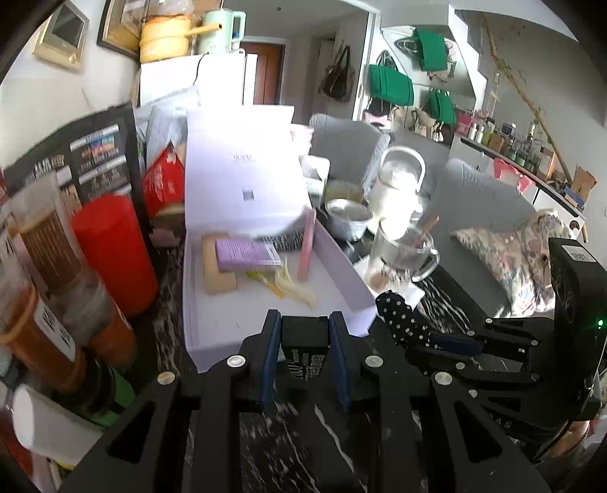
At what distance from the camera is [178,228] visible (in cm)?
37.8

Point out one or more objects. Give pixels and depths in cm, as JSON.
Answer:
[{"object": "black lip-gloss box", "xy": [305, 341], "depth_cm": 11.0}, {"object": "purple carton", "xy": [245, 254], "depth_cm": 31.3}, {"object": "open lilac box", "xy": [213, 326], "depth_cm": 27.2}, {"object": "pink stick", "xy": [306, 247], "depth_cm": 36.7}, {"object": "white jug", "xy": [398, 190], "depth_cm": 40.7}, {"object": "black polka-dot scrunchie", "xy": [402, 315], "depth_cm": 16.6}]

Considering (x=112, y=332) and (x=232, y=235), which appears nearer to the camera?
(x=112, y=332)

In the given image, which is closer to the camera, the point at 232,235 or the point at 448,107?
the point at 232,235

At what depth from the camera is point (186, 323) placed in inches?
8.45

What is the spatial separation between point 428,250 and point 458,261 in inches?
13.50

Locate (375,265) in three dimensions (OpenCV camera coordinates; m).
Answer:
(0.105, 0.013, 0.324)

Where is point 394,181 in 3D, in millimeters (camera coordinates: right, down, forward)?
(175, -142, 401)

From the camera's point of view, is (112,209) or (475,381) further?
(112,209)

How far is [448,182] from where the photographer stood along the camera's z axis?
0.55m

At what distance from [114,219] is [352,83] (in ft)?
7.21

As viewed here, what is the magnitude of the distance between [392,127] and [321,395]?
7.307 ft

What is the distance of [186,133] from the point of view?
1.388 feet

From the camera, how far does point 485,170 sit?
1128 mm

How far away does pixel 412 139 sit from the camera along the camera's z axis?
6.452ft

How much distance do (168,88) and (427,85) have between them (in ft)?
7.61

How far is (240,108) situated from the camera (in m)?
0.39

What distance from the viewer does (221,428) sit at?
0.150ft
